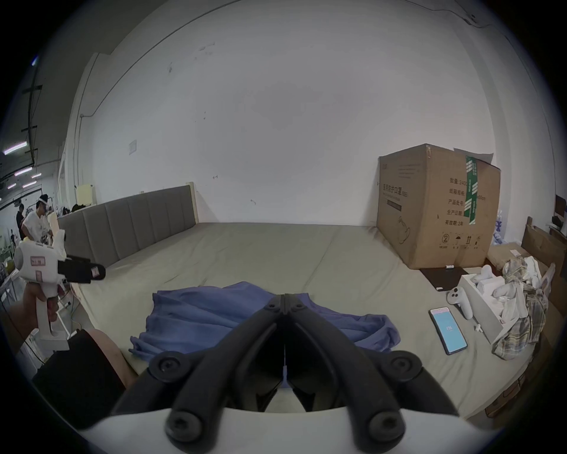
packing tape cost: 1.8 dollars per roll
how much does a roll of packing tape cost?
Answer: a roll of packing tape costs 1.8 dollars.
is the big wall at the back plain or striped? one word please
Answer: plain
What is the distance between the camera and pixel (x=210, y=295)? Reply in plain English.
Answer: Pixel (x=210, y=295) sits 43.4 centimeters from the camera.
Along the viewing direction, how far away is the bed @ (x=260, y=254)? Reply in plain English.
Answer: The distance between the lens and the bed @ (x=260, y=254) is 75.9 centimeters.
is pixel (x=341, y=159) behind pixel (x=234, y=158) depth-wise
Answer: No
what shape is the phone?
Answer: it's a rectangle with rounded corners.
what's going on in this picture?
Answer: a dark gripper reaches over a bed with a crumpled blue cloth on it, with a cardboard box, a phone and some white items off to the right and someone holding a white device on the left.
